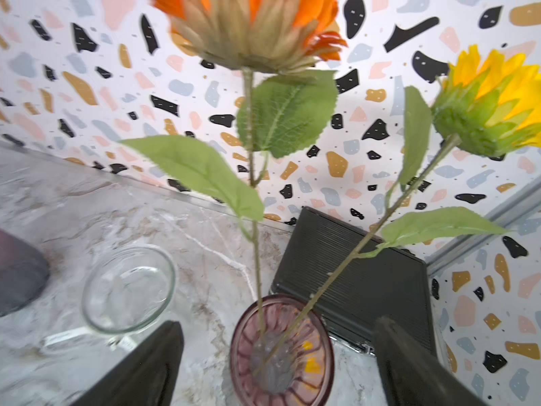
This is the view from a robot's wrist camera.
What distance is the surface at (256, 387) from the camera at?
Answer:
About 19.7cm.
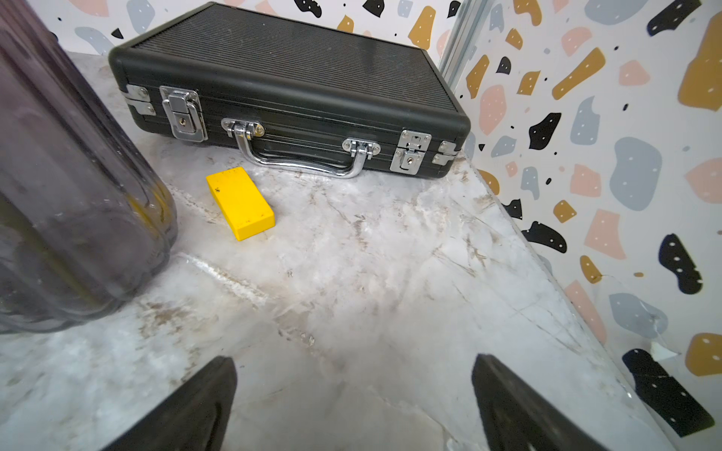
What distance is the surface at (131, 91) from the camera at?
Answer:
About 19.8cm.
